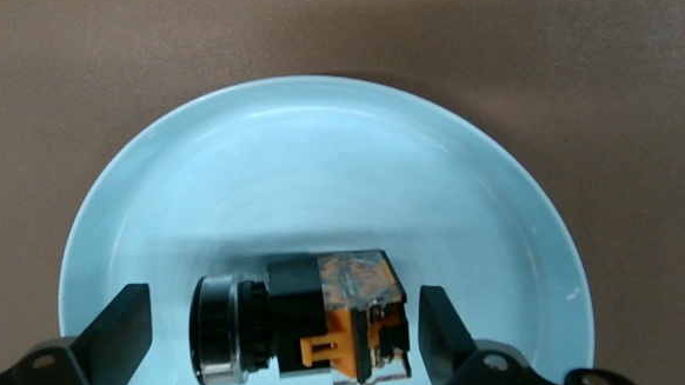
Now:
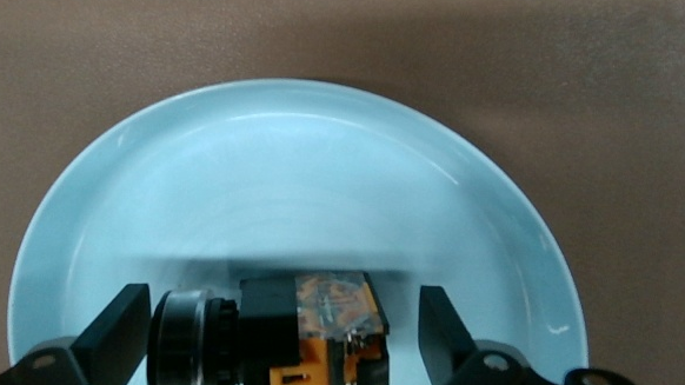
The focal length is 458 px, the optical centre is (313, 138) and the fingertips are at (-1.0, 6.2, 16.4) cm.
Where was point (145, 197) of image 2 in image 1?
[175, 193]
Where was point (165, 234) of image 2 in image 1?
[196, 226]
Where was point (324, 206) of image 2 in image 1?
[341, 191]
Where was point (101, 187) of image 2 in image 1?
[135, 187]
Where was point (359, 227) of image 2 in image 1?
[375, 209]
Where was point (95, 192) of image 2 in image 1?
[130, 192]
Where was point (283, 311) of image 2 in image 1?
[308, 289]
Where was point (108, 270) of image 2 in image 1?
[146, 261]
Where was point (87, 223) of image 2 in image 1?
[124, 220]
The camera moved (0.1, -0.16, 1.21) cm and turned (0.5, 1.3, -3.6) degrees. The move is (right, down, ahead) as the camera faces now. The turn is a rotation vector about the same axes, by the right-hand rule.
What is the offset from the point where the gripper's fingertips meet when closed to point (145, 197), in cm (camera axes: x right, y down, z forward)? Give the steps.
Match in image 1: (175, 193)
Lens distortion: small
Without the rotation = (175, 193) rotated by (-0.5, -1.3, 3.6) degrees = (160, 188)
Shift in x = 160 - 145 = 15 px
Pixels from centre = 160 - 313 = -153 px
Depth = (focal length * move right - pixels from centre * move ahead) / shift = (458 * 0.1 - (-153) * 1.21) / 15 = (45.8 - (-185.13)) / 15 = 230.93 / 15 = 15.4 cm
Right of the camera = (x - centre x) * depth / focal length = (145 - 313) * 15.4 / 458 = -5.6 cm
Down from the camera = (y - centre y) * depth / focal length = (197 - 138) * 15.4 / 458 = 2.0 cm
From the fingertips = (right, down, depth) - fingertips = (-5.6, 2.0, 15.4) - (-1.0, 6.2, 16.4) = (-4.6, -4.2, -1.0) cm
Would the fingertips close on that exact spot? no
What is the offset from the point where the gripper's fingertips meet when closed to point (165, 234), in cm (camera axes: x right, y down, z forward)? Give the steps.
Match in image 1: (196, 226)
Lens distortion: small
Without the rotation = (196, 226) rotated by (-0.5, -1.3, 3.6) degrees = (179, 223)
Shift in x = 179 - 165 = 14 px
Pixels from centre = 179 - 313 = -134 px
Depth = (focal length * move right - pixels from centre * move ahead) / shift = (458 * 0.1 - (-134) * 1.21) / 14 = (45.8 - (-162.14)) / 14 = 207.94 / 14 = 14.9 cm
Right of the camera = (x - centre x) * depth / focal length = (165 - 313) * 14.9 / 458 = -4.8 cm
Down from the camera = (y - centre y) * depth / focal length = (234 - 138) * 14.9 / 458 = 3.1 cm
From the fingertips = (right, down, depth) - fingertips = (-4.8, 3.1, 14.9) - (-1.0, 6.2, 16.4) = (-3.8, -3.1, -1.5) cm
Would the fingertips close on that exact spot? no
